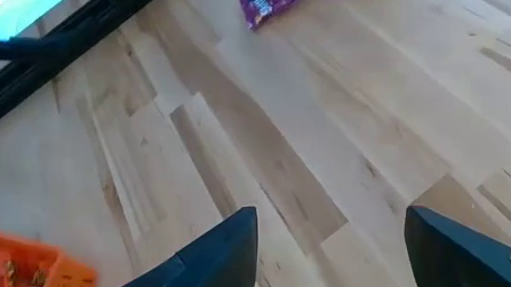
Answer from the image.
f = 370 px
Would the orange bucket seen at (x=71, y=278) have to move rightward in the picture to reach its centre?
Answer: yes
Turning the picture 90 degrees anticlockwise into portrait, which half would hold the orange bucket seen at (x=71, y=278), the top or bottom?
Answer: bottom
